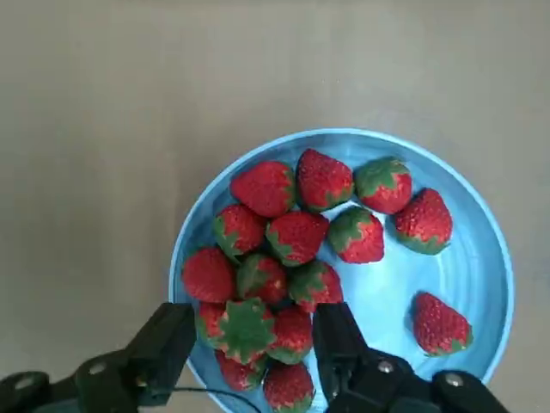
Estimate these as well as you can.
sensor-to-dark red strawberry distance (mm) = 183
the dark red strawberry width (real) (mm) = 36
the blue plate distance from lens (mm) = 192
